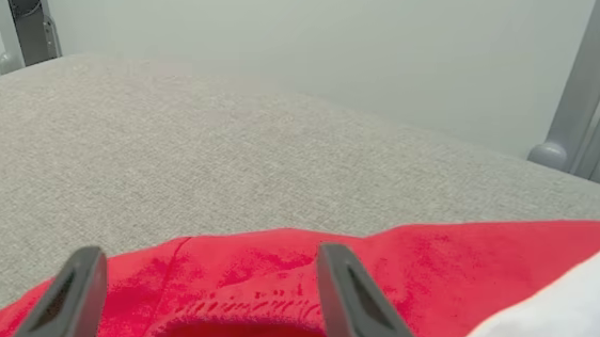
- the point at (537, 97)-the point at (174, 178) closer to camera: point at (174, 178)
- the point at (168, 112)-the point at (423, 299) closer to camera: point at (423, 299)
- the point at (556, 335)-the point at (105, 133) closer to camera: point at (556, 335)
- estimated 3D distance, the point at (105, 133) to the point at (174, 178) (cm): 8.7
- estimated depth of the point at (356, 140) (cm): 38.8
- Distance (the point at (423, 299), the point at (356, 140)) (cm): 22.6
